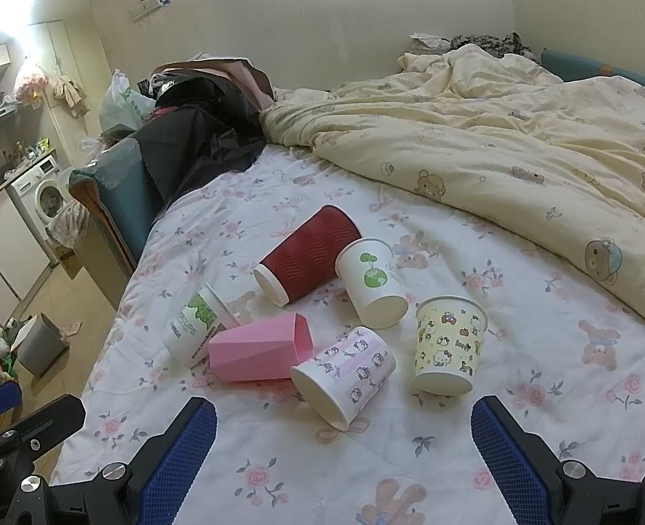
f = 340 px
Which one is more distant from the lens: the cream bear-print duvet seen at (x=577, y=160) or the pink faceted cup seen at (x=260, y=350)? Probably the cream bear-print duvet.
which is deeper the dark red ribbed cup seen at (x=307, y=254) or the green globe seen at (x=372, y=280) The dark red ribbed cup is the more distant one.
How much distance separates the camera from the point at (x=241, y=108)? Estimated at 44.0 inches.
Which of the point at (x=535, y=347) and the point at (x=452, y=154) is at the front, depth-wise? The point at (x=535, y=347), it seems.
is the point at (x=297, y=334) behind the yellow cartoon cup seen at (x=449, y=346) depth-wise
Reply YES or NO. YES
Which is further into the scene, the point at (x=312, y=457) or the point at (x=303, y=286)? The point at (x=303, y=286), it's more distant.
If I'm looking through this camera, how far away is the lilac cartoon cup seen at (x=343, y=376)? Depth: 9.8 inches.
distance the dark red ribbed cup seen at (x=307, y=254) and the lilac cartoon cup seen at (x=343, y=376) approx 7.4 inches
